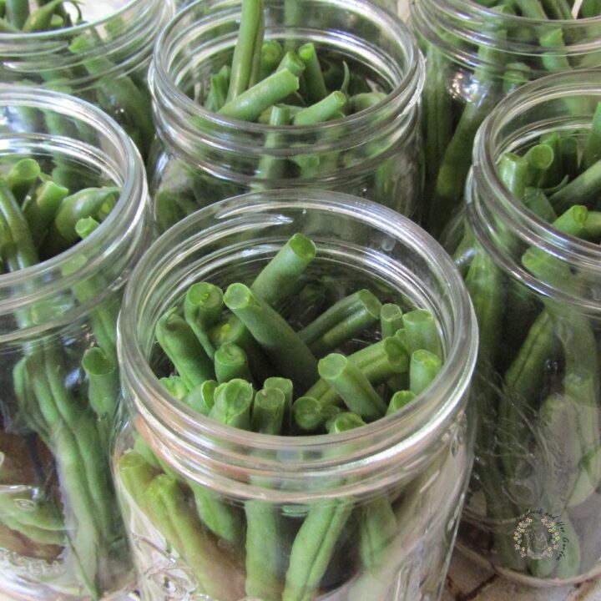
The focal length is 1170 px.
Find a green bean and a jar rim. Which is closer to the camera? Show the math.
Green bean: pixel (273, 335), depth: about 28.2 cm
Jar rim: pixel (385, 426), depth: about 25.3 cm
Depths: 25.3 < 28.2
Closer to the camera: jar rim
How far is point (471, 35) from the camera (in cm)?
35.2
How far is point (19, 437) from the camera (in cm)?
31.3
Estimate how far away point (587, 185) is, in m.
0.308
